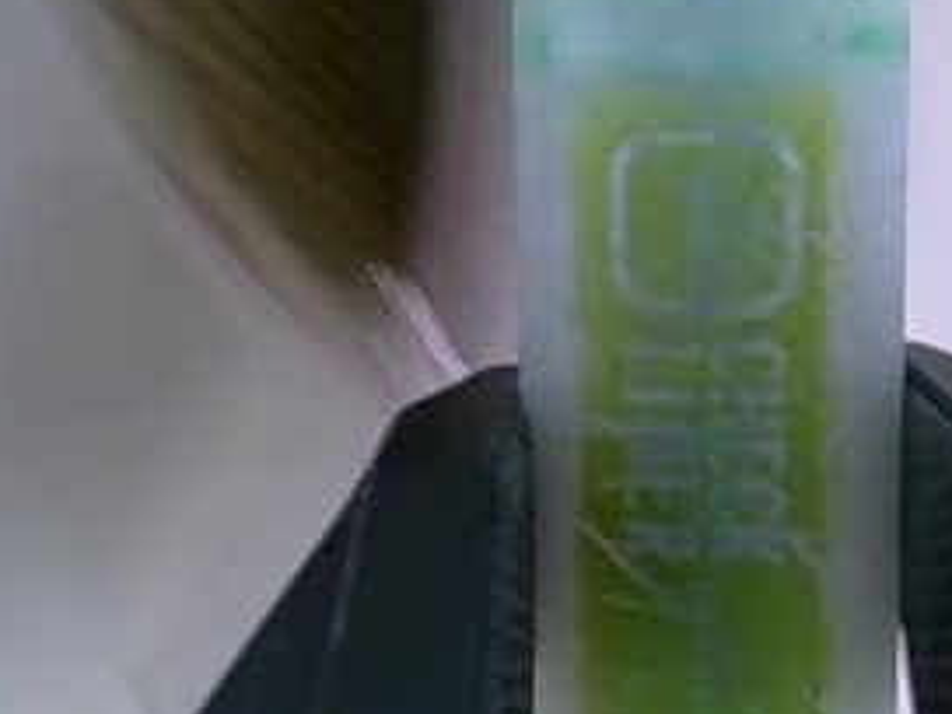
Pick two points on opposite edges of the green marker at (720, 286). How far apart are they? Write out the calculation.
True span: about 2.4 cm
Edges: (523, 286), (904, 286)
Span in the image = 904 - 523 = 381 px
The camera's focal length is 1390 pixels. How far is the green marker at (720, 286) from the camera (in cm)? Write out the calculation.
Distance = focal length * true span / span in the image = 1390 * 2.4 / 381 = 8.8 cm
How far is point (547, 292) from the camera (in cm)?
8.8
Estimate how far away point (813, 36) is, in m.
0.084
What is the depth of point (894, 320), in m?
0.087
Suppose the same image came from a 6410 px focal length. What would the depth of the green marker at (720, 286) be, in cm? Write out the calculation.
Distance = focal length * true span / span in the image = 6410 * 2.4 / 381 = 40.4 cm
